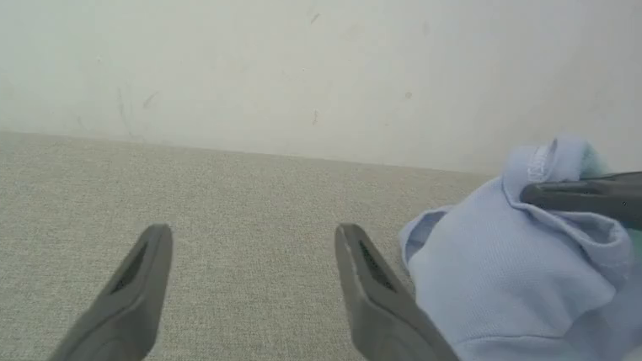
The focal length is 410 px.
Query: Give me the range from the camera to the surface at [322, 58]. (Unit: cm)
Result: approx. 55.0 centimeters
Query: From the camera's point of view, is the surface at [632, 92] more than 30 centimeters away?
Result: yes
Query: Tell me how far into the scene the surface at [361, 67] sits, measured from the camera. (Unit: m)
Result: approx. 0.569 meters
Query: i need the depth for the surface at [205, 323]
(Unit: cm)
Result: approx. 21.6 centimeters
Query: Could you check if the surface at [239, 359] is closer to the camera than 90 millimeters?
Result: no
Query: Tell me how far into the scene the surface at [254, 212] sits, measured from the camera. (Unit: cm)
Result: approx. 31.7 centimeters
